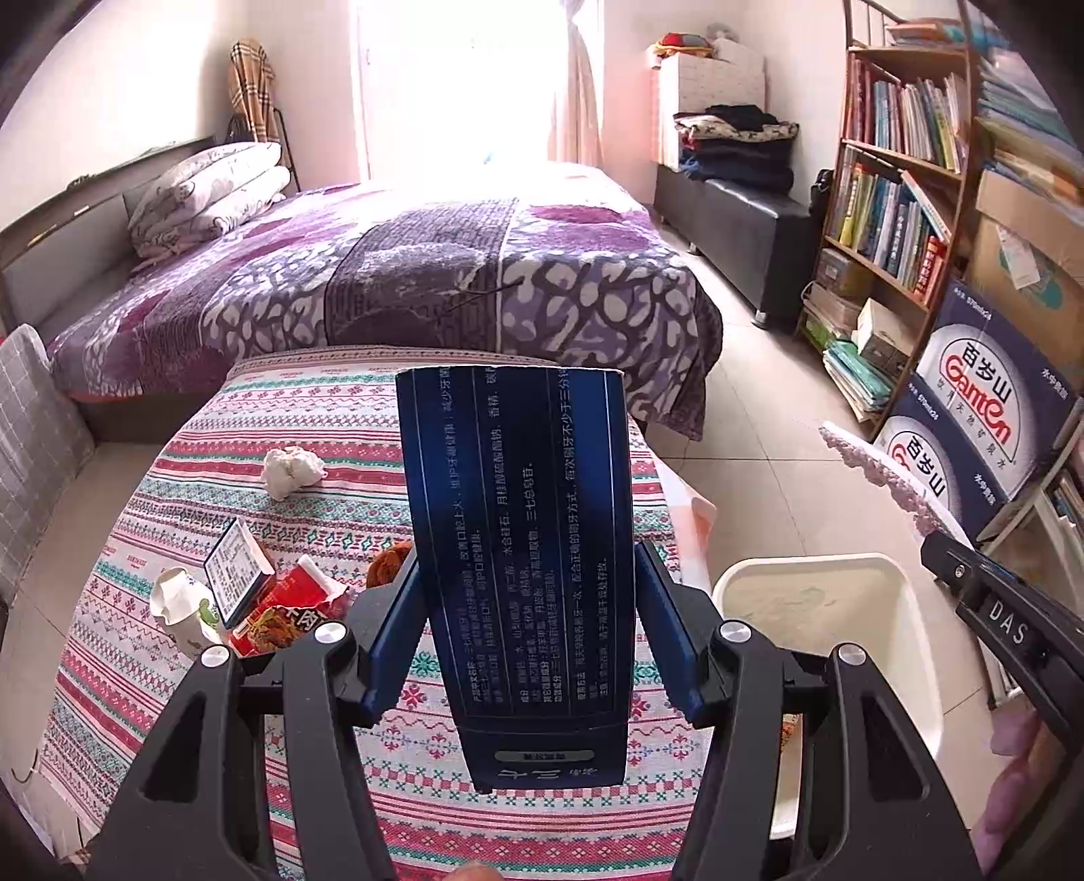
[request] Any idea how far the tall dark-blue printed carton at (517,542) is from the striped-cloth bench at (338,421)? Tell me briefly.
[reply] Somewhere around 36.4 cm.
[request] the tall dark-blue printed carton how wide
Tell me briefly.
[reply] The tall dark-blue printed carton: about 5.4 cm.
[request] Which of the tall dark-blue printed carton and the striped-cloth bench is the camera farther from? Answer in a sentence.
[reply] The striped-cloth bench is farther.
